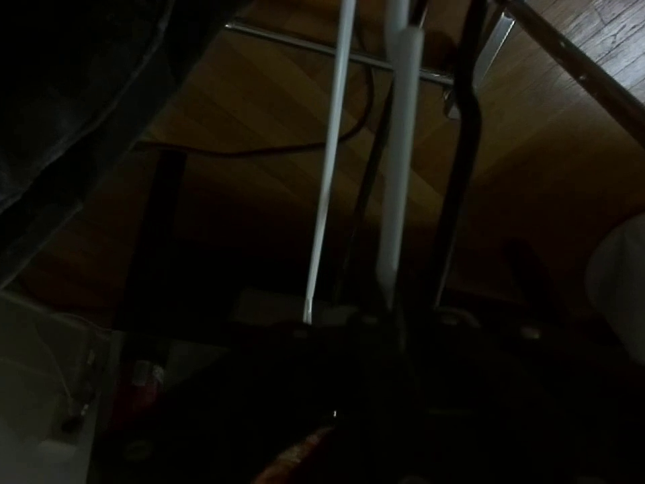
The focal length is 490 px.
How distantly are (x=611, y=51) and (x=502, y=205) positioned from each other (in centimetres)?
34.8

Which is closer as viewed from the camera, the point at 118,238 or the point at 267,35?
the point at 267,35

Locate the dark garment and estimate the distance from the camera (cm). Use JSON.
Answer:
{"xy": [9, 148], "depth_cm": 27.3}

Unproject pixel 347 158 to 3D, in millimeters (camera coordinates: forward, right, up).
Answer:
(1000, 48, 169)

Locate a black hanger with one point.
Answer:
(462, 114)

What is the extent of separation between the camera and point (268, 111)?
916 millimetres

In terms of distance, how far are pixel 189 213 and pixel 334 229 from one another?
321 millimetres

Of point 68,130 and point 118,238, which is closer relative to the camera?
point 68,130

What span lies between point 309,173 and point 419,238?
31.4 cm

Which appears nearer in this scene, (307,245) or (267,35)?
(267,35)

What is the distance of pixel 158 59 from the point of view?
531 mm

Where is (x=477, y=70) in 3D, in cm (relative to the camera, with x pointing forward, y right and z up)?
(80.5, 24.5, 27.3)

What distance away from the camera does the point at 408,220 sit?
111.2cm

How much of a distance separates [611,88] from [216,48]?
1.930ft

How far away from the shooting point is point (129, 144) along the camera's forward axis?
19.25 inches

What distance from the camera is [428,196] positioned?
3.529 feet

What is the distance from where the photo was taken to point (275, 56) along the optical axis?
0.851 metres

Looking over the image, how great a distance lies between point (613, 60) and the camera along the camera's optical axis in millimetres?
943

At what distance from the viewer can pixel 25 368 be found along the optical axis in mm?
1091
